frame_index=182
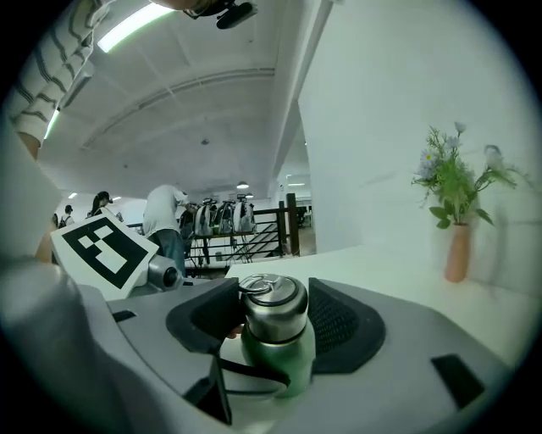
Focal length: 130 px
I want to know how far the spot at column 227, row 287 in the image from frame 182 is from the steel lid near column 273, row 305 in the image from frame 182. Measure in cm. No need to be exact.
3 cm
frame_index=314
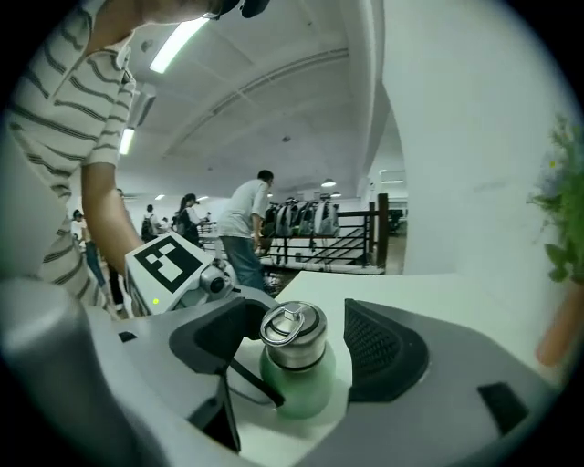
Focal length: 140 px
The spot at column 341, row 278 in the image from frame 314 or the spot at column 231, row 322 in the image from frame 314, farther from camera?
The spot at column 341, row 278 in the image from frame 314
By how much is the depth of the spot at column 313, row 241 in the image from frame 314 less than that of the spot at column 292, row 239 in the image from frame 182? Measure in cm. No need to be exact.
64 cm
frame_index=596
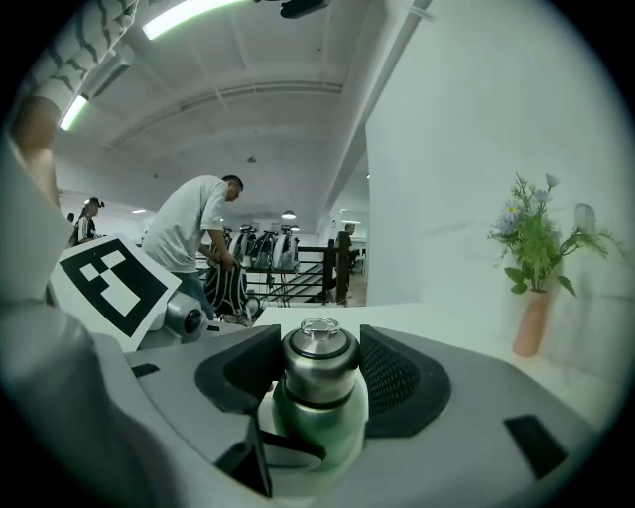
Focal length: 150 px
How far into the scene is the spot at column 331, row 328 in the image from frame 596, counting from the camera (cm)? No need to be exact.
9 cm
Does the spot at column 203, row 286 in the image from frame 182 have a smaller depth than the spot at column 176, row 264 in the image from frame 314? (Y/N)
Y
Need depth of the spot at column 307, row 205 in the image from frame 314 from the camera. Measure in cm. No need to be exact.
170 cm
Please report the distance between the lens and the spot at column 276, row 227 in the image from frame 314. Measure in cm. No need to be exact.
177 cm
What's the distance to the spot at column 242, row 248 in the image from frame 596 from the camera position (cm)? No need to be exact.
149 cm
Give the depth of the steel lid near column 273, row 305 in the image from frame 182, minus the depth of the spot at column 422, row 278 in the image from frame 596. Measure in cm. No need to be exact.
-47 cm
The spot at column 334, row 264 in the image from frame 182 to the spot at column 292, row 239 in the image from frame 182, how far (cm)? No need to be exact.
192 cm
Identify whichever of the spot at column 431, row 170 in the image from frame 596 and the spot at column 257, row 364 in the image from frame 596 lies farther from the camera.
The spot at column 431, row 170 in the image from frame 596
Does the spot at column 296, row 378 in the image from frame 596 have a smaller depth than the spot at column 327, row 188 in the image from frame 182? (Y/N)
Y
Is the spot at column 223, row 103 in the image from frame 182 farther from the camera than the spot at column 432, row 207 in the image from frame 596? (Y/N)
Y
